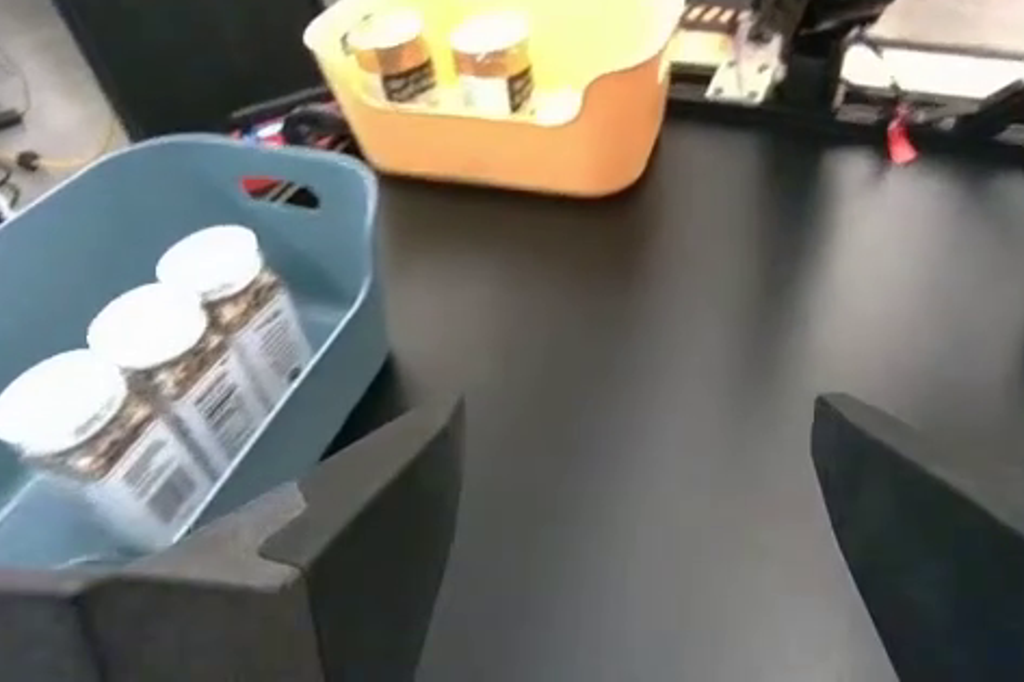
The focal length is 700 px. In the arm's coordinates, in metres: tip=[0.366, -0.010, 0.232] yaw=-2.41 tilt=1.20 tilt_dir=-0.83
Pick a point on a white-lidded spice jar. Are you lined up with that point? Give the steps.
White-lidded spice jar: pixel (87, 431)
Where the gripper would land if lowered vertically: below the image
Gap right in the image ≈ -0.221 m
Gap up in the image ≈ 0.112 m
Image right, in the arm's axes = (cos(yaw), sin(yaw)) = (cos(-2.41), sin(-2.41)) = (-0.744, -0.668)
Image up, in the arm's axes = (-sin(yaw), cos(yaw)) = (0.668, -0.744)
Move = gap right × image right + gap up × image up = -0.221 × (-0.744, -0.668) + 0.112 × (0.668, -0.744) = (0.239, 0.064) m
Target = tip + move = (0.366, -0.010) + (0.239, 0.064) = (0.605, 0.054) m
Distance to move = √(0.239² + 0.064²) = 0.247 m
Lined up (within 0.02 m)? 0.247 ≥ 0.02, so no
